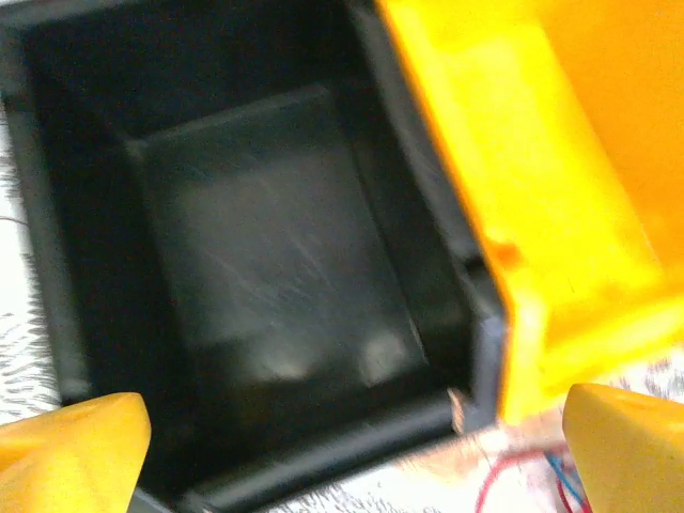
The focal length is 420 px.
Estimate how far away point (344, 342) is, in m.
0.186
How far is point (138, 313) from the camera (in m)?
0.155
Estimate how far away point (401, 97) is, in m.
0.124
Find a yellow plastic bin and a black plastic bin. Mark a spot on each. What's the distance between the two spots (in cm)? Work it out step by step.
Yellow plastic bin: at (552, 100), depth ≈ 20.9 cm
Black plastic bin: at (254, 266), depth ≈ 19.1 cm
Difference in the image plane ≈ 16.8 cm
Depth difference = 20.9 - 19.1 = 1.8 cm
Distance = √(difference in the image plane² + depth difference²) = √(16.8² + 1.8²) = 16.9 cm
